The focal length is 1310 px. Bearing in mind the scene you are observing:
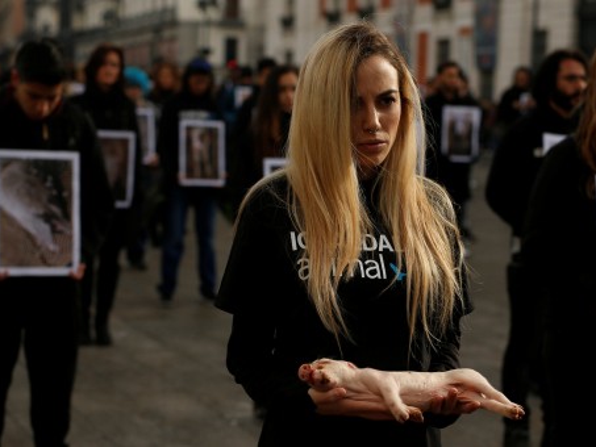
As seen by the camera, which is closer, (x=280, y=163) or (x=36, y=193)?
(x=36, y=193)

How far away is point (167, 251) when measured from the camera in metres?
10.5

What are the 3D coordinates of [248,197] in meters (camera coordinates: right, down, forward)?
(-0.11, -0.06, 2.87)

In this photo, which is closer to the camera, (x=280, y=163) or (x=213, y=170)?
(x=280, y=163)

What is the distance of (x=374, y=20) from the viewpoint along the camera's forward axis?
11.2 feet

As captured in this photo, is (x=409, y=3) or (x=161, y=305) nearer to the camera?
(x=161, y=305)

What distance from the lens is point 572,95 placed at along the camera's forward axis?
6.68 m

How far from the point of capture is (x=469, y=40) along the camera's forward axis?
4566cm

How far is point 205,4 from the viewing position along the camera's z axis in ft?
149

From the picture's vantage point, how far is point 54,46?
5437 millimetres

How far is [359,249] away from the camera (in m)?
2.74

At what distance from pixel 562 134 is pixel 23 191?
2783 mm

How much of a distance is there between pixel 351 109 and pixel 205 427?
4039 mm

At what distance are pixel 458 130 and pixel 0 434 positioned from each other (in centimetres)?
914

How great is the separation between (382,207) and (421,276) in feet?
0.58

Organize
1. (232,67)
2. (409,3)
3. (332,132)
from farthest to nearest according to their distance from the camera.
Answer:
(409,3)
(232,67)
(332,132)

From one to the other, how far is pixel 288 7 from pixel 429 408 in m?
59.2

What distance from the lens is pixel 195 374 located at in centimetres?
783

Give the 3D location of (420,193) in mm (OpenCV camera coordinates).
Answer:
(270, -65, 2885)

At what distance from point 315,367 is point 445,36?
45.5m

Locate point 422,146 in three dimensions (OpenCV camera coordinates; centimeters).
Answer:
(28, -17, 294)

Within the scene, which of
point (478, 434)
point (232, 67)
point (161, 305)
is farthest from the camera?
point (232, 67)

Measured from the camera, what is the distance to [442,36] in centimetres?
4744
